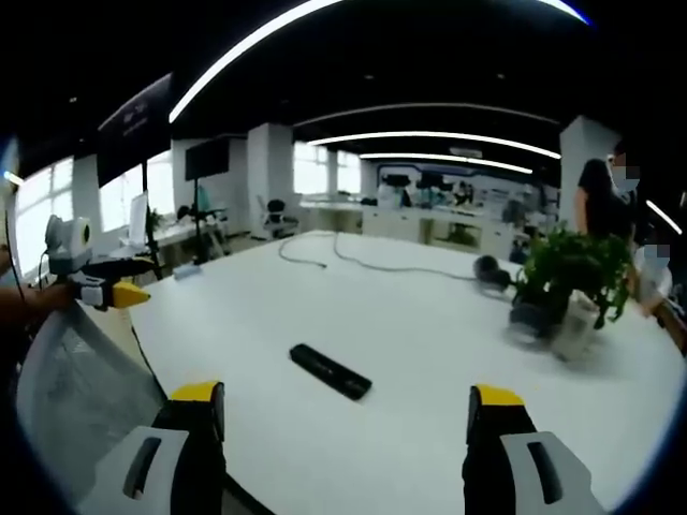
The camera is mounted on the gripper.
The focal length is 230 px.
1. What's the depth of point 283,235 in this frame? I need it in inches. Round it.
127 inches, roughly.
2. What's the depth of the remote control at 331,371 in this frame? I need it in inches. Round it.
13 inches, roughly.
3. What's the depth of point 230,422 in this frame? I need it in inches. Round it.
9 inches, roughly.
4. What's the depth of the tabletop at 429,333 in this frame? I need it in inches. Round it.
17 inches, roughly.
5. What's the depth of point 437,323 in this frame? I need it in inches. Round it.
18 inches, roughly.
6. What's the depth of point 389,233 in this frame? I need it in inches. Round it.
109 inches, roughly.
